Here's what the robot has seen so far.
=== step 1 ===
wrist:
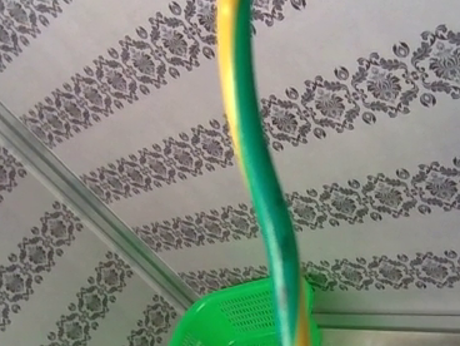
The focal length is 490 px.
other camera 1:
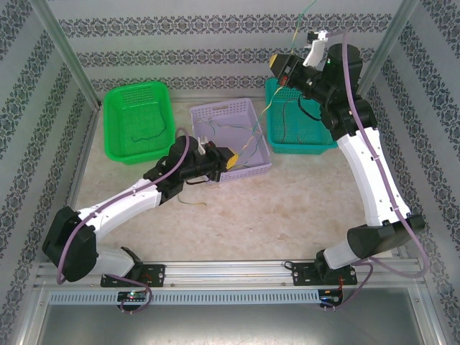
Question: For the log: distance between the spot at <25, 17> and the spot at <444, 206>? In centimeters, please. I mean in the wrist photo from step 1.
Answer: 54.4 cm

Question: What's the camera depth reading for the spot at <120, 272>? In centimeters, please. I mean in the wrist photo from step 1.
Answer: 90.6 cm

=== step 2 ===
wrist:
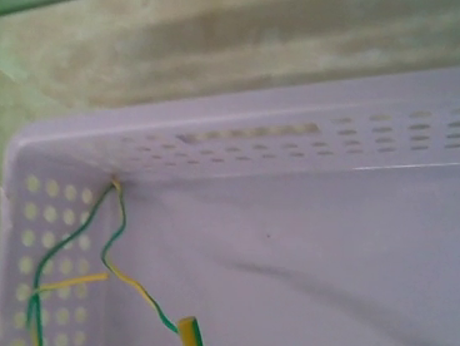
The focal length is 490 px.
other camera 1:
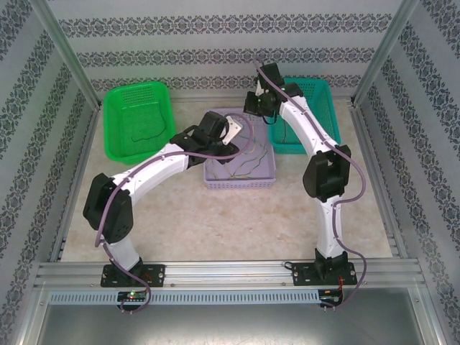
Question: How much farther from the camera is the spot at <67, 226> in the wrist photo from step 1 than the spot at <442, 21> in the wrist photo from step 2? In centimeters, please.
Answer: 57.5 cm

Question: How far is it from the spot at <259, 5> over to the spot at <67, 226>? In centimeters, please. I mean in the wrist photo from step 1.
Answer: 54.5 cm

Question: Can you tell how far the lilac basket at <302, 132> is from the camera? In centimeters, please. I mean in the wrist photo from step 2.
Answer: 22.8 cm

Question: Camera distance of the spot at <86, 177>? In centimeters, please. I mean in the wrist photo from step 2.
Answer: 30.2 cm

